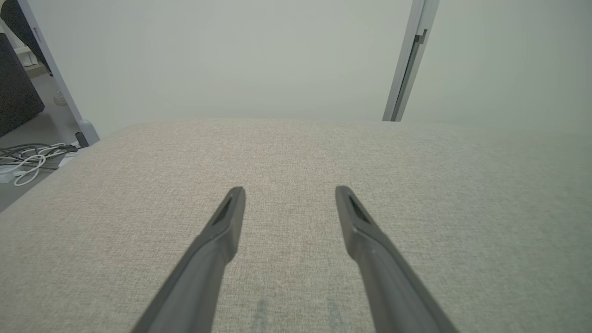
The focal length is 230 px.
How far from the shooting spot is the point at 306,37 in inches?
23.42

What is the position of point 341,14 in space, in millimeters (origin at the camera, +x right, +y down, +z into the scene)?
(113, -410, 563)

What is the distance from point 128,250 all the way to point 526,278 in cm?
32.4

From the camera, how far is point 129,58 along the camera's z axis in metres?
0.631

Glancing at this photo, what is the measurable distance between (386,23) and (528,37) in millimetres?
398

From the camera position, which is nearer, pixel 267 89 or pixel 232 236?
pixel 232 236

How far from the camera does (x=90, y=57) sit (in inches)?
24.81

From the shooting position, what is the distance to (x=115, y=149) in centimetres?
33.7

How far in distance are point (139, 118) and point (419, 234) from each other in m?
0.855

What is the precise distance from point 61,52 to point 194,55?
0.406 meters

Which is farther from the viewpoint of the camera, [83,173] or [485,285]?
[83,173]

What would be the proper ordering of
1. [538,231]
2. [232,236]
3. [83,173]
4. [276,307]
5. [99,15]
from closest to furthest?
[232,236] < [276,307] < [538,231] < [83,173] < [99,15]

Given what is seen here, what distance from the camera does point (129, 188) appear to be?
0.251 m

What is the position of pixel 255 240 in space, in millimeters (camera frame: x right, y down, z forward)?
(-35, 55, 195)

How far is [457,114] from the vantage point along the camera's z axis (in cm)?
70.8

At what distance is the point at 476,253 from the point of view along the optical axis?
18.6 centimetres

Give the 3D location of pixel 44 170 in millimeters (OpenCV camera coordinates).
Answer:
(-1084, -27, 922)

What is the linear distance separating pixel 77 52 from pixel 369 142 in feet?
2.820

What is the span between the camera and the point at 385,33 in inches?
23.10

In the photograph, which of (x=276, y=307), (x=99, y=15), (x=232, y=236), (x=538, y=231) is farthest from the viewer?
(x=99, y=15)

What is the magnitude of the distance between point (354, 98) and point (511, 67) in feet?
1.477

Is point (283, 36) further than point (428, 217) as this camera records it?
Yes

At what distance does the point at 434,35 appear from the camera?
1.936 feet
